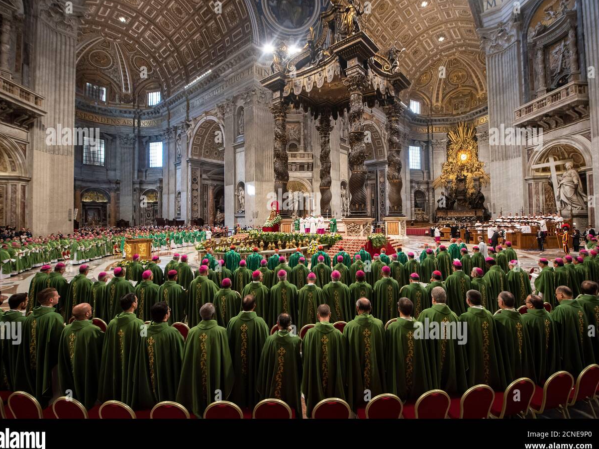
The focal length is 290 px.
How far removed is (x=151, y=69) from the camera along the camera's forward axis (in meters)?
29.8

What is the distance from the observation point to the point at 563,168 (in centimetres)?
1436

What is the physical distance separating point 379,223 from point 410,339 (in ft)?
87.3

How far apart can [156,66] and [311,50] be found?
22.4m

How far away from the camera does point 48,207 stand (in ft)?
48.1

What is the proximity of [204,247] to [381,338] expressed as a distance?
402 inches

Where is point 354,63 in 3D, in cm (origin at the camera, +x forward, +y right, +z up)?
(1121, 213, 622)

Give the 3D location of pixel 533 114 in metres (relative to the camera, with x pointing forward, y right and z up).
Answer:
(14.39, 11.42, 5.40)

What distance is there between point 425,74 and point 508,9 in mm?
13777

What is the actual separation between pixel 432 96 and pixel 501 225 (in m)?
22.3

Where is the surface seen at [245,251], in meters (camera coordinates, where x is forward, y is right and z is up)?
(10.74, -2.03, -1.03)

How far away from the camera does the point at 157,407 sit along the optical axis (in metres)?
1.77

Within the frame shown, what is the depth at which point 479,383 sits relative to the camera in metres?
2.78

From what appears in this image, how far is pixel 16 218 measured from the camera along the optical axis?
1335 centimetres

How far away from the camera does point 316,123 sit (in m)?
22.9

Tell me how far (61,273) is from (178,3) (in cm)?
2599

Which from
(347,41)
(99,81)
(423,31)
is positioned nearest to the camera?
(347,41)

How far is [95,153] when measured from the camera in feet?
98.6

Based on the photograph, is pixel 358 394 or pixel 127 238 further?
pixel 127 238

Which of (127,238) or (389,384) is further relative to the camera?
(127,238)

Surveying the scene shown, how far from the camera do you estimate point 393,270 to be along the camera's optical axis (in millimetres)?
6234

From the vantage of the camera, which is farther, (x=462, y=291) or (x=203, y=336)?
(x=462, y=291)

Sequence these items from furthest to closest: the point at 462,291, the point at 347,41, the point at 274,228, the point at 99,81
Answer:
the point at 99,81 → the point at 274,228 → the point at 347,41 → the point at 462,291
